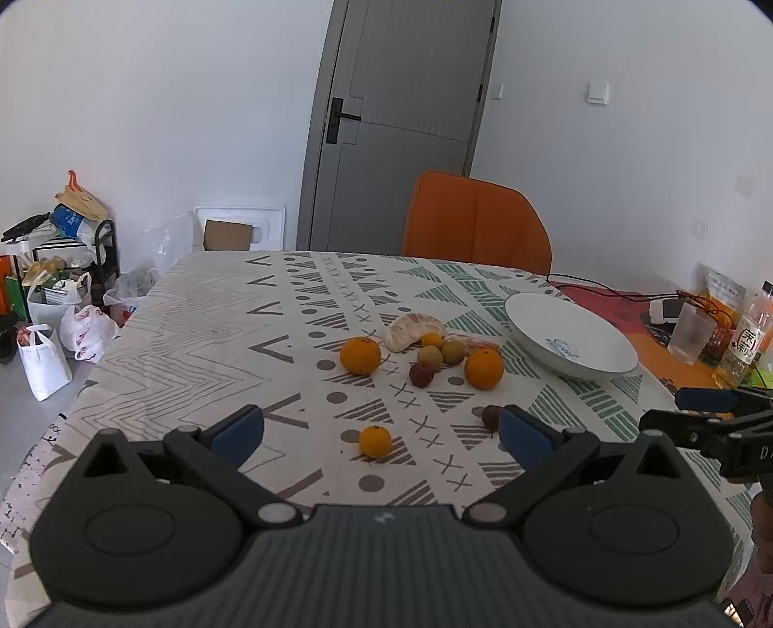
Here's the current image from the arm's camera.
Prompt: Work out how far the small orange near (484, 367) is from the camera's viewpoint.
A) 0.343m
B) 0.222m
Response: A)

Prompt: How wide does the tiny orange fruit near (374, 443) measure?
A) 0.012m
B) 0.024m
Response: B)

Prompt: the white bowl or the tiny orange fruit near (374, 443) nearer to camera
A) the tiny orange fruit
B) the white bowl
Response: A)

